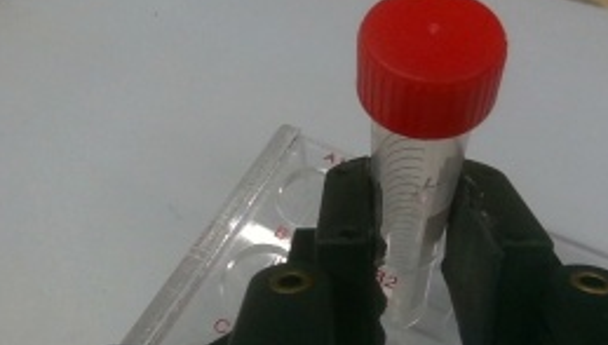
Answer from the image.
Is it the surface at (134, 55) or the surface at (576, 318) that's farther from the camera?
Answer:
the surface at (134, 55)
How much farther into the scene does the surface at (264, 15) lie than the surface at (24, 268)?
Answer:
0.07 metres
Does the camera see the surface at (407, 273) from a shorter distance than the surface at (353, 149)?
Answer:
yes
